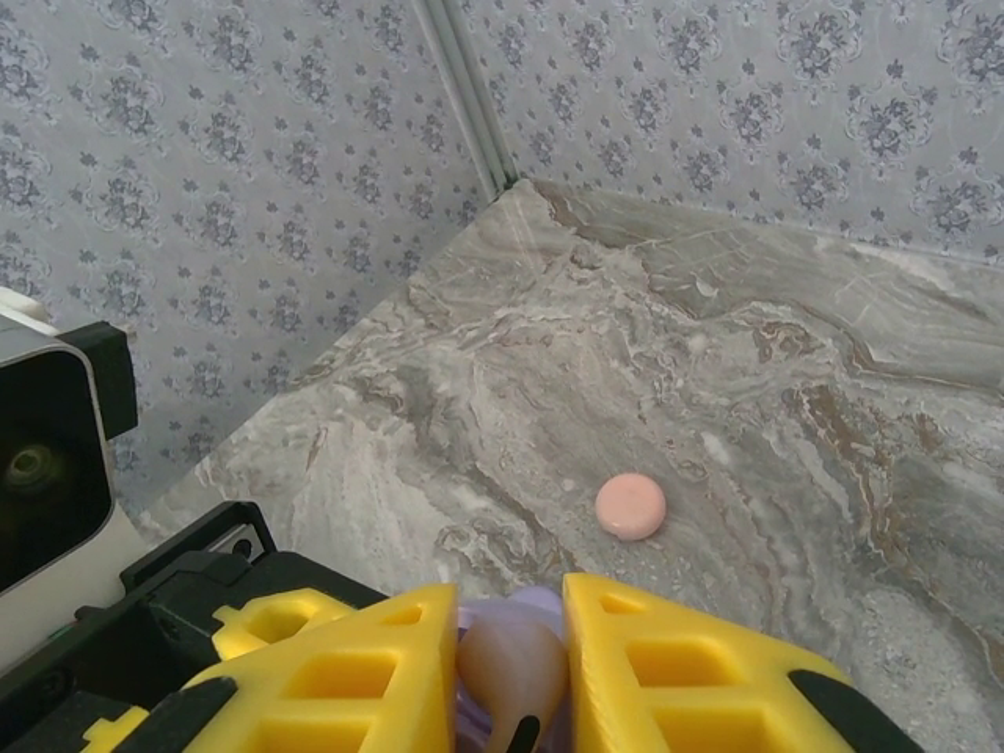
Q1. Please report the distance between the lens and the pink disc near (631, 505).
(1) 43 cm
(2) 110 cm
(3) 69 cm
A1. (1) 43 cm

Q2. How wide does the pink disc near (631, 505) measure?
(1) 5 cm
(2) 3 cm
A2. (1) 5 cm

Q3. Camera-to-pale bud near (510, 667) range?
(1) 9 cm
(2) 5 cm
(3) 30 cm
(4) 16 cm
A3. (1) 9 cm

